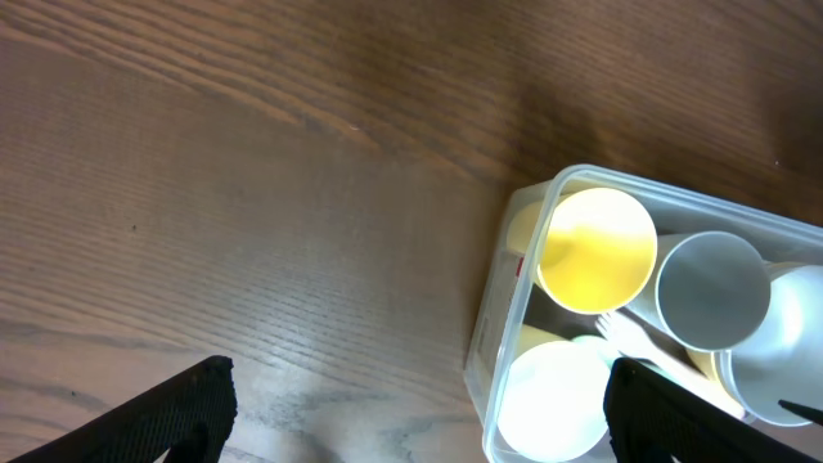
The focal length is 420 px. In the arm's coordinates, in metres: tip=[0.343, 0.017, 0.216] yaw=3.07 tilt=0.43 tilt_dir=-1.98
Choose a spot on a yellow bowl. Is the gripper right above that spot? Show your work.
Yellow bowl: at (596, 268)
Spot straight below the gripper: (369, 261)
Gap right in the picture ~ 0.152 m
Gap up in the picture ~ 0.001 m
Picture right, in the arm's axes = (cos(yaw), sin(yaw)) = (cos(3.07), sin(3.07)) = (-0.997, 0.072)
Picture up, in the arm's axes = (-sin(yaw), cos(yaw)) = (-0.072, -0.997)
Move = gap right * picture right + gap up * picture up = 0.152 * (-0.997, 0.072) + 0.001 * (-0.072, -0.997) = (-0.152, 0.010) m
New position = tip + move = (0.343, 0.017) + (-0.152, 0.010) = (0.191, 0.027) m
Distance to move = sqrt((-0.152)**2 + 0.010**2) = 0.152 m
Lined up (within 0.02 m)? 0.152 >= 0.02, so no
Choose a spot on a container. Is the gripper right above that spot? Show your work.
Container: at (687, 212)
Spot straight below the gripper: (369, 261)
Gap right in the picture ~ 0.194 m
Gap up in the picture ~ 0.039 m
Picture right, in the arm's axes = (cos(yaw), sin(yaw)) = (cos(3.07), sin(3.07)) = (-0.997, 0.072)
Picture up, in the arm's axes = (-sin(yaw), cos(yaw)) = (-0.072, -0.997)
Move = gap right * picture right + gap up * picture up = 0.194 * (-0.997, 0.072) + 0.039 * (-0.072, -0.997) = (-0.196, -0.025) m
New position = tip + move = (0.343, 0.017) + (-0.196, -0.025) = (0.147, -0.008) m
Distance to move = sqrt((-0.196)**2 + (-0.025)**2) = 0.198 m
Lined up (within 0.02 m)? 0.198 >= 0.02, so no
